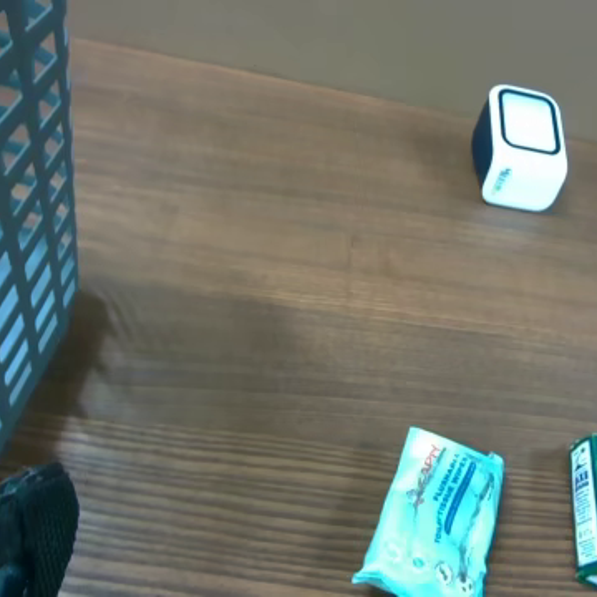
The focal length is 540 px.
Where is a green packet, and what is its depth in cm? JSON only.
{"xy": [428, 549], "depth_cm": 31.1}
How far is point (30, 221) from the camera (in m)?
0.278
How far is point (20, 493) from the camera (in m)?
0.080
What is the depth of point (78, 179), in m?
0.490
